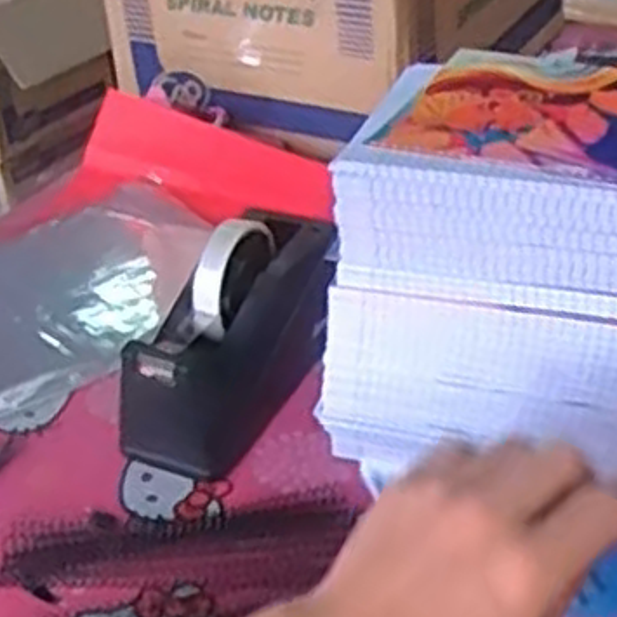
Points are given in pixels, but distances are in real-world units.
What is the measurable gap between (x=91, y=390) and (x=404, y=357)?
0.297m

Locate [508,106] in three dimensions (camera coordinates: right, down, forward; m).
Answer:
(0.114, -0.116, 0.650)

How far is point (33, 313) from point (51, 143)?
1.449 metres

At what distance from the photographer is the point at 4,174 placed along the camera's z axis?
2.360 metres

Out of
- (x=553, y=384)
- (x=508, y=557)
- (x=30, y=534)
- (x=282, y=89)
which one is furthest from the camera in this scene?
(x=282, y=89)

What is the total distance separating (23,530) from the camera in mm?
704

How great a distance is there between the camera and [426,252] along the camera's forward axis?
0.606 meters

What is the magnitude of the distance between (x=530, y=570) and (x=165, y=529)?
358 mm

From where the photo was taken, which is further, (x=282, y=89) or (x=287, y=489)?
(x=282, y=89)

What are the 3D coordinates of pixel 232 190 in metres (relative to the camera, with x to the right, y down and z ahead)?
(-0.075, -0.116, 1.100)

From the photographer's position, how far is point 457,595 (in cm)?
39.1

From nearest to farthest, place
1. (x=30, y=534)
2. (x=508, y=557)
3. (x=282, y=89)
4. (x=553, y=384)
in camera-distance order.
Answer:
(x=508, y=557)
(x=553, y=384)
(x=30, y=534)
(x=282, y=89)

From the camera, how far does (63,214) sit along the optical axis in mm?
1081

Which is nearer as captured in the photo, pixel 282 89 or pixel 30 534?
pixel 30 534

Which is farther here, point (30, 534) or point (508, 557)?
point (30, 534)

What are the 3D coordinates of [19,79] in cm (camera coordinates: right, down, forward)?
(-58.1, -46.2, 222.6)

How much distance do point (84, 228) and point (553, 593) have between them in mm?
748

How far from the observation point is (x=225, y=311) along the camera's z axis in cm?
75.9

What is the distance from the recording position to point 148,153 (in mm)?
1140

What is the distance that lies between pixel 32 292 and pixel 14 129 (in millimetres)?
1391

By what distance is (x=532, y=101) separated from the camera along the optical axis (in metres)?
0.651

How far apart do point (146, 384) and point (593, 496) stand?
37.8 centimetres

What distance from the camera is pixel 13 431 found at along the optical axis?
79.8cm
